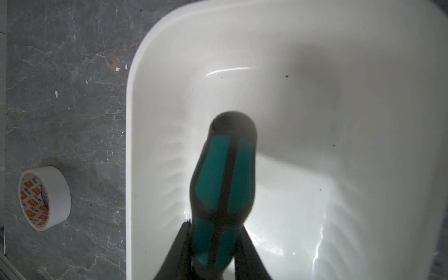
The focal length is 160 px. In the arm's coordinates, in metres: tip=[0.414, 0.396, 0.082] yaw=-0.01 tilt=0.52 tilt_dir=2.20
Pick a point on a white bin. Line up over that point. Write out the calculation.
White bin: pixel (130, 121)
Where the gripper would land: (241, 191)
Offset right in the picture ≈ -0.064 m
Offset up in the picture ≈ 0.061 m
Picture right, in the arm's axes = (cos(yaw), sin(yaw)) = (cos(-0.01), sin(-0.01)) = (1.000, -0.010)
Picture up, in the arm's axes = (-sin(yaw), cos(yaw)) = (0.010, 1.000)
Move = offset right · picture right + offset up · picture up = -0.064 · (1.000, -0.010) + 0.061 · (0.010, 1.000) = (-0.063, 0.062) m
Target = tip + move = (0.414, 0.396) + (-0.063, 0.062) = (0.351, 0.458) m
Length of the move = √((-0.063)² + 0.062²) = 0.088 m
Lined up to begin with (within 0.02 m)? 0.088 ≥ 0.02, so no
